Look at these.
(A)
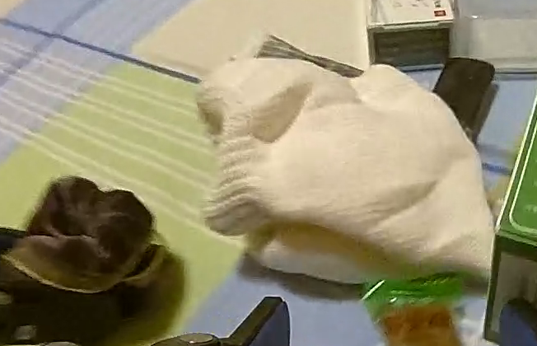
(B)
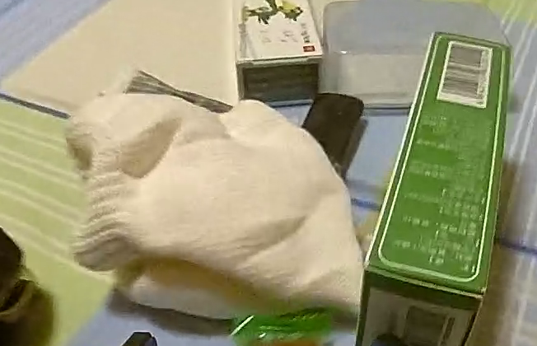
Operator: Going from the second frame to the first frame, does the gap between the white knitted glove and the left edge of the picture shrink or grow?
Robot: grow
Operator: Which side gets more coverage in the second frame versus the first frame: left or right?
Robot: right
